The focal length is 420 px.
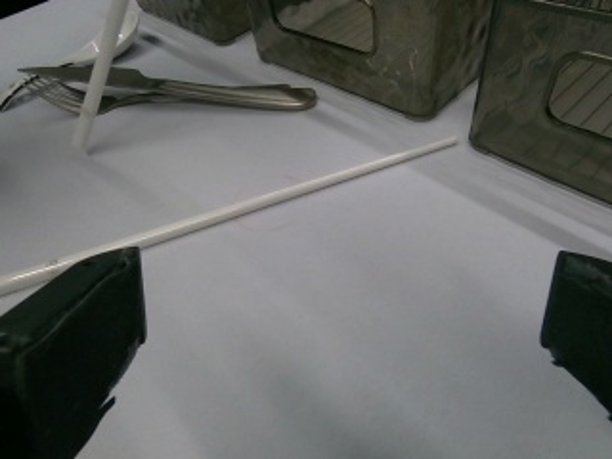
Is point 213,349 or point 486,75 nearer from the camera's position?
point 213,349

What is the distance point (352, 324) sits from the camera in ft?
0.537

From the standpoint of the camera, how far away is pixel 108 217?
225mm

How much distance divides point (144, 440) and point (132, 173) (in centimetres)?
15.5

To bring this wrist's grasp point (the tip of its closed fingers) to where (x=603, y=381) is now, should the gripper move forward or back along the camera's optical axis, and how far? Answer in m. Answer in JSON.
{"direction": "back", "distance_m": 0.040}

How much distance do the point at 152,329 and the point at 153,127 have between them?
153 millimetres

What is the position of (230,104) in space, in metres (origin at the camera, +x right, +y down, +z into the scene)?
(-0.050, -0.083, 0.273)

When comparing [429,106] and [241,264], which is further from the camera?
[429,106]

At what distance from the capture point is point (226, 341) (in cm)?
16.7

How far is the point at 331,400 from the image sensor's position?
14.6 cm

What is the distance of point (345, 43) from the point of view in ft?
0.988

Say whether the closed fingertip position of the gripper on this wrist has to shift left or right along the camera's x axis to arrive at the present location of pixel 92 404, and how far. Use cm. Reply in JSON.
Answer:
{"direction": "left", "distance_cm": 4.2}

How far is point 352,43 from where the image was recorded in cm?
29.9

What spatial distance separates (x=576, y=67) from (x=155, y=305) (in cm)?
26.5

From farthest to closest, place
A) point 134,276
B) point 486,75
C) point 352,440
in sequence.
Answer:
point 486,75 > point 352,440 > point 134,276

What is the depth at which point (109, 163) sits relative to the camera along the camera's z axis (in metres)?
0.256

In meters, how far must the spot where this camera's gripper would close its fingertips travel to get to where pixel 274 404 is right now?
0.069

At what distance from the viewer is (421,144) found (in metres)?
0.225

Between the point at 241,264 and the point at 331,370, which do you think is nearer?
the point at 331,370

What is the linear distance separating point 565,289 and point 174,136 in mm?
239

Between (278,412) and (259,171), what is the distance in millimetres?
129

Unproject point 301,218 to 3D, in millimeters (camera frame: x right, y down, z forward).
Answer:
(-2, -5, 203)

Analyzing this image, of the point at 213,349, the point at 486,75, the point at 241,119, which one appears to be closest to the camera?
the point at 213,349

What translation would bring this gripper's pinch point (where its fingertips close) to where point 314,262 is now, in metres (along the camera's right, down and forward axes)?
(-0.003, 0.008, 0.073)

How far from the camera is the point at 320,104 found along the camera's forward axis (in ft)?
0.861

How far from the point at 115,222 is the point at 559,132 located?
0.219 m

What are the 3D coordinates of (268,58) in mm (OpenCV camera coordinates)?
(-27, -124, 301)
